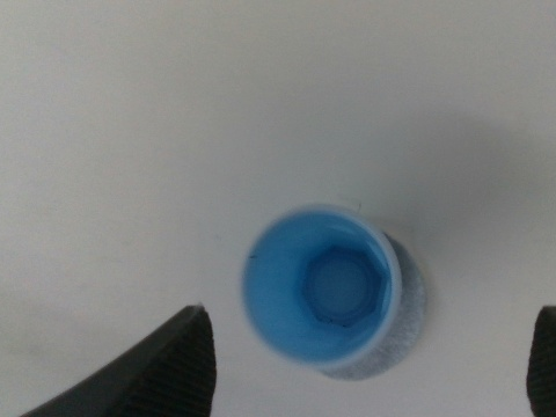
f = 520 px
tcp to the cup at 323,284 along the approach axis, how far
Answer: 0.165 m
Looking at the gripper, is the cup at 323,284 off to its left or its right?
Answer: Left
